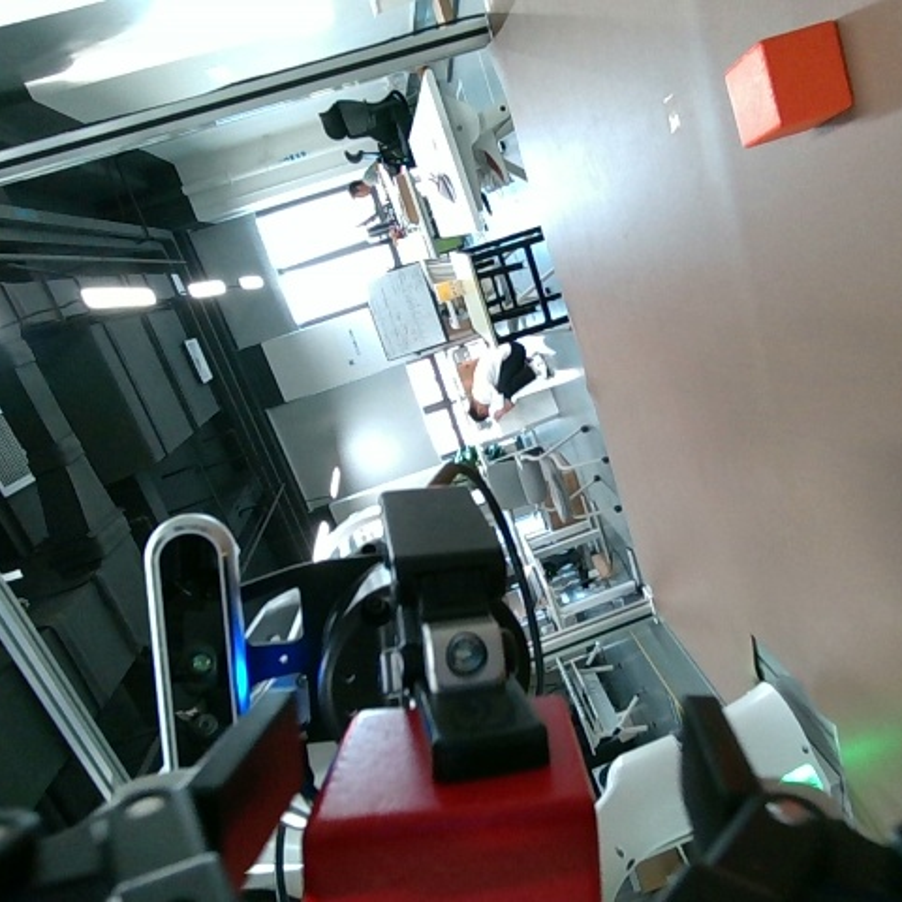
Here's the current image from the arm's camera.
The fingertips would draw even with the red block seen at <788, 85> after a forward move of 0.271m.
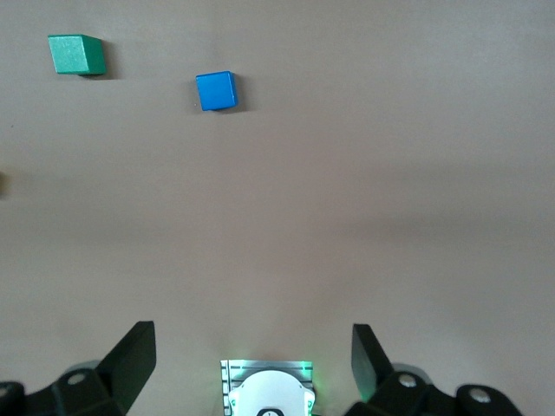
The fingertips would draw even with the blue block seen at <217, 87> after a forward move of 0.342m.
